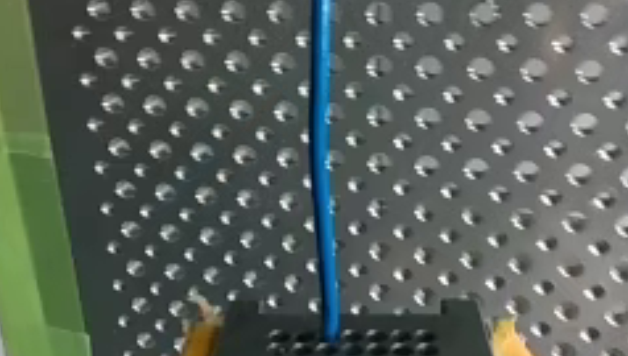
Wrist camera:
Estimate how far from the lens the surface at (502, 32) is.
Relative to the camera, the surface at (502, 32) sits at a depth of 0.303m.
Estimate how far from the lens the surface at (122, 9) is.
Relative to the camera, the surface at (122, 9) sits at a depth of 0.343m.
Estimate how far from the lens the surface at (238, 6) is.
Relative to the camera, the surface at (238, 6) sits at a depth of 0.330m.
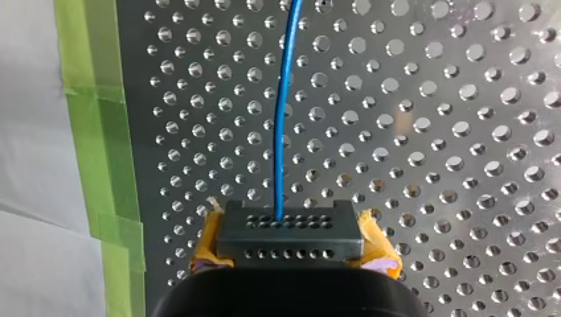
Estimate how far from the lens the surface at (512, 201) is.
Relative to the camera, the surface at (512, 201) sits at a depth of 0.223m.
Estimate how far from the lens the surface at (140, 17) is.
Relative to the camera, the surface at (140, 17) sits at a depth of 0.252m.
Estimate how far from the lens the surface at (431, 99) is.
Relative to the camera, the surface at (431, 99) sits at a depth of 0.217m.
